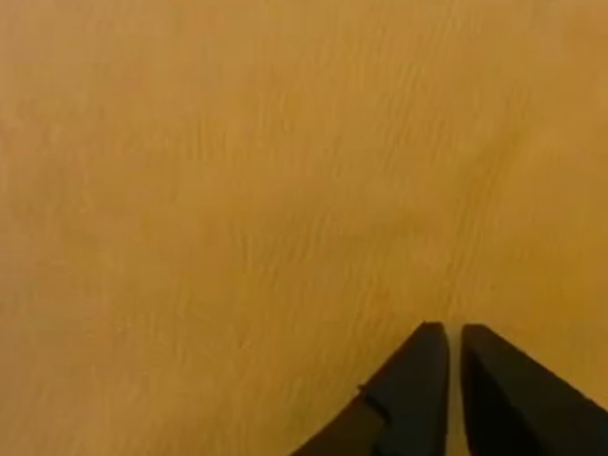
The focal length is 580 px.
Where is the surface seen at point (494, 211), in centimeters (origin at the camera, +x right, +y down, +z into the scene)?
(3.7, -0.3, 10.9)

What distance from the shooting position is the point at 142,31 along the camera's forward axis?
109 millimetres

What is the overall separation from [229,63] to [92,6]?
0.03 m

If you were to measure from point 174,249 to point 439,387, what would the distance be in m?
0.05

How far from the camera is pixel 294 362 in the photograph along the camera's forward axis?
0.10 metres

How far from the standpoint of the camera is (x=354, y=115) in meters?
0.11

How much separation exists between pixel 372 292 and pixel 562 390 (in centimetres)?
4.2

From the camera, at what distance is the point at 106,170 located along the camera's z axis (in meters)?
0.11

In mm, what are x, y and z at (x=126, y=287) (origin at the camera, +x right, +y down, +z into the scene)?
(-30, 10, 104)

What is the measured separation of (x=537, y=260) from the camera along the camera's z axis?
0.11 metres

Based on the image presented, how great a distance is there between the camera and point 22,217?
0.10 meters

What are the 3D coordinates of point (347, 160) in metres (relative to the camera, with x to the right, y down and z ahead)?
(0.008, -0.013, 0.109)

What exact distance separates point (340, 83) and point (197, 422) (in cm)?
6.6

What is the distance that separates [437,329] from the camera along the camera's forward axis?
99 mm

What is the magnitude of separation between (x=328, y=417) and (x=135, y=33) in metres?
0.08

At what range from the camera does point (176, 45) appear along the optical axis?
109 millimetres

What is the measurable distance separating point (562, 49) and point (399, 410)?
0.09 metres

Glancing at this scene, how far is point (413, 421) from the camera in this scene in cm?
6.6
